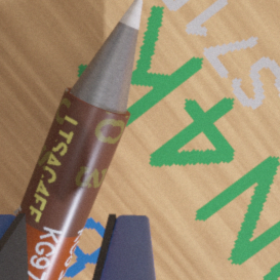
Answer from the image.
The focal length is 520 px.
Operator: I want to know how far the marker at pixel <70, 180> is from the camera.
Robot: 11.7 cm
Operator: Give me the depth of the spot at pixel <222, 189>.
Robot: 13.3 cm
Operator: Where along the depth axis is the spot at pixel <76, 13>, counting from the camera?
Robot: 12.5 cm
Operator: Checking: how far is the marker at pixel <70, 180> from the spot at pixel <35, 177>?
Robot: 0.9 cm
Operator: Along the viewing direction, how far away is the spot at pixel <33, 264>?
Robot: 12.1 cm
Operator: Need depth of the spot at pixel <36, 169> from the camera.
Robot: 12.1 cm
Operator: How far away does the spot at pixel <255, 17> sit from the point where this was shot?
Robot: 12.4 cm
